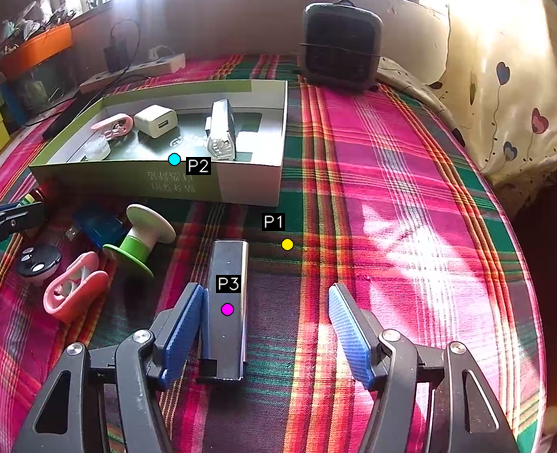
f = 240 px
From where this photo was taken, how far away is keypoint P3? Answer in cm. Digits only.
10.8

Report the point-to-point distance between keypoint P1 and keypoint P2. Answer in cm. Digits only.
8.4

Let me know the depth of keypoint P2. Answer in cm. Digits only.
13.2

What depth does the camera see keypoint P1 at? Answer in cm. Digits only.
14.3

